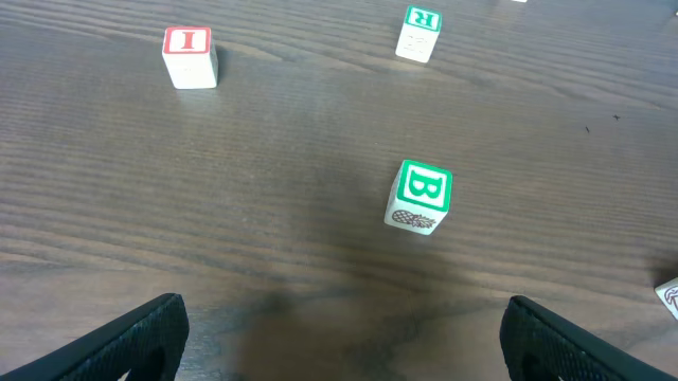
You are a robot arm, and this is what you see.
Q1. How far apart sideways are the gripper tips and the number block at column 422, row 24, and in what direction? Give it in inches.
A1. 2.6 to the right

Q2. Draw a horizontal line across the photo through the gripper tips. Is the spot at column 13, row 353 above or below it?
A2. Below.

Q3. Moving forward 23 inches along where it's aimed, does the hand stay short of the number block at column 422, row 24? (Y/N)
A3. N.

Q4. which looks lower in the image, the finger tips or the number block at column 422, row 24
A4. The finger tips.

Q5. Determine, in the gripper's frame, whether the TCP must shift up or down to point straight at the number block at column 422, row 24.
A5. up

